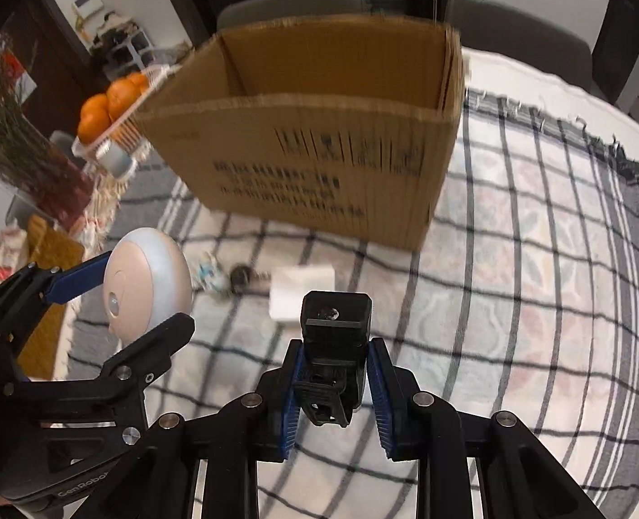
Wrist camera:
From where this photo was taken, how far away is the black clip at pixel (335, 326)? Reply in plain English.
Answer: That's 4.0 inches.
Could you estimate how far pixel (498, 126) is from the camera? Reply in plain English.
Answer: The camera is 11.2 inches from pixel (498, 126).
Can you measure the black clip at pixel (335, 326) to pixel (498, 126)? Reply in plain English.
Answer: Roughly 14.1 inches.
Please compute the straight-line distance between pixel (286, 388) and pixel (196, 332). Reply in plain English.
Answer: Looks like 8.1 inches.
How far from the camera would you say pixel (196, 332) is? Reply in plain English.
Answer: Its depth is about 9.9 inches.
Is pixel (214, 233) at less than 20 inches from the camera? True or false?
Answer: True.
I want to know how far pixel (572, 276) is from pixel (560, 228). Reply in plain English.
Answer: I'd say 2.2 inches.
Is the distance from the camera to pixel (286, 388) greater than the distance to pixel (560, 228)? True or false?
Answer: False.
